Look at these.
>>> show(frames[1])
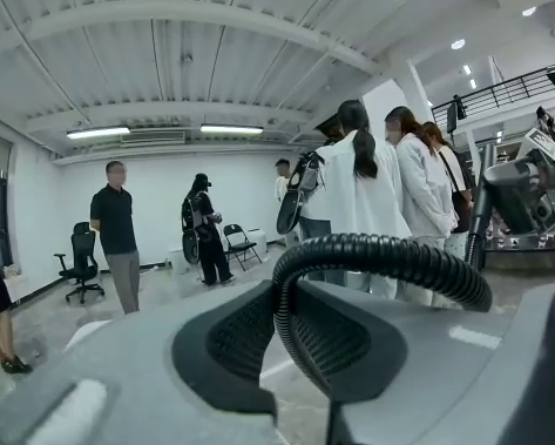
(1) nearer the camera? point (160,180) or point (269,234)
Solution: The closer one is point (160,180).
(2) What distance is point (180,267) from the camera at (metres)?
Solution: Somewhere near 3.00 metres.
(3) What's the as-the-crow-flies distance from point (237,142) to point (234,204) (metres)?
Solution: About 1.46 metres apart.
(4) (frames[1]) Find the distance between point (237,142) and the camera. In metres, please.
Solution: Around 3.78 metres.
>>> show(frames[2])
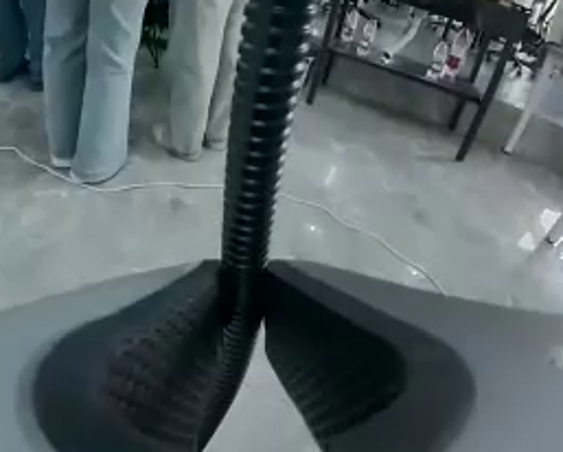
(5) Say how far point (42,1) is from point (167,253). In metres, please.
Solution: Looks like 1.17 metres.
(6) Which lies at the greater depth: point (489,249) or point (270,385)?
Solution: Point (489,249) is deeper.
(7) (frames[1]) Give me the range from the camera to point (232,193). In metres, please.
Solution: Its depth is about 3.89 metres.
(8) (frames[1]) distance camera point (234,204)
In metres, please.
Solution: Its depth is about 3.92 metres.
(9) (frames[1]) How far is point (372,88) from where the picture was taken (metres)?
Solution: It's roughly 1.96 metres from the lens.
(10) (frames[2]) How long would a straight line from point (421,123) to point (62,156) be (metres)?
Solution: About 2.00 metres apart.
